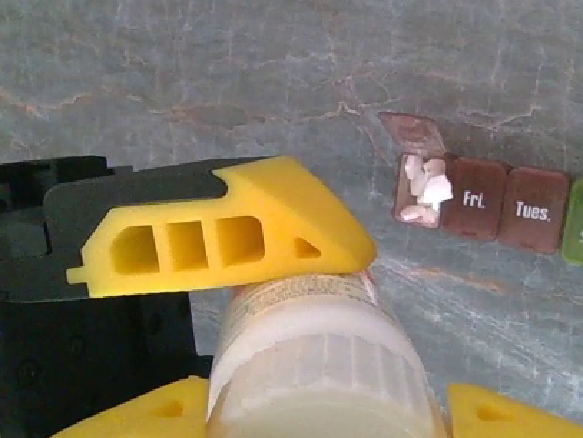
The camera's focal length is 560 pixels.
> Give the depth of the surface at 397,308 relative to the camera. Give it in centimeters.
32.9 centimeters
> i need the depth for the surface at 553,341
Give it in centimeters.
28.4 centimeters
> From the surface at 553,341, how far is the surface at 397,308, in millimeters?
88 millimeters
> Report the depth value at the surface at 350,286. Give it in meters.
0.109 meters
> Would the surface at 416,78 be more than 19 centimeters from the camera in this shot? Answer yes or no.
yes
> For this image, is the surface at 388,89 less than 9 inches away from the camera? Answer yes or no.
no
